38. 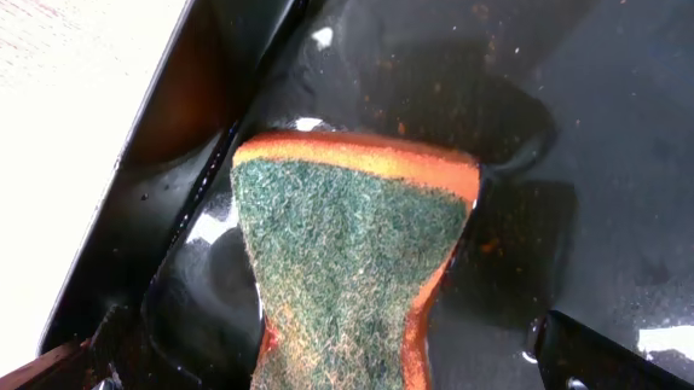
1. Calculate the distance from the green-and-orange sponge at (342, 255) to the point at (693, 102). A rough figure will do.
They're about 9 cm apart.
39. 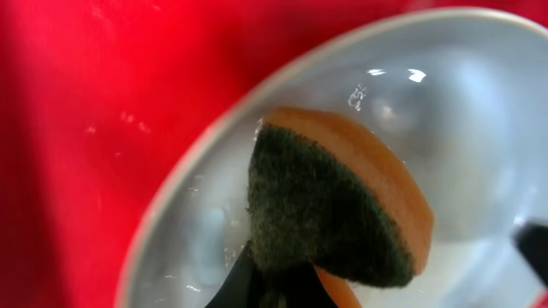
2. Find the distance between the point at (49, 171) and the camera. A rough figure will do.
8 cm or so.
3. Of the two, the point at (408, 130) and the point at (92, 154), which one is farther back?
It's the point at (408, 130).
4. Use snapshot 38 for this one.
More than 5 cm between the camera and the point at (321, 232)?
Yep.
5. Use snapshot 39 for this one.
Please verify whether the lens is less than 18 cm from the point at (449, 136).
Yep.
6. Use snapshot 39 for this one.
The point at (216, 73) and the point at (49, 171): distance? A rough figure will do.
The distance is about 5 cm.
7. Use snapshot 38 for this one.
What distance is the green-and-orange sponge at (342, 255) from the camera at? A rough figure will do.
About 9 cm.
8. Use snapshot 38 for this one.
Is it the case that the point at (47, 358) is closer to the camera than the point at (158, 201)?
Yep.
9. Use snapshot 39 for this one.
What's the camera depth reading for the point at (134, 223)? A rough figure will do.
The depth is 9 cm.
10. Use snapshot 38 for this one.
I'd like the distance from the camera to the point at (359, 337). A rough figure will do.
9 cm, roughly.
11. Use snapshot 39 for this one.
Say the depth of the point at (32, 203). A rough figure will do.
It's about 8 cm away.
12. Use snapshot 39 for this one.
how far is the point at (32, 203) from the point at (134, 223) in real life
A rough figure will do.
3 cm or so.
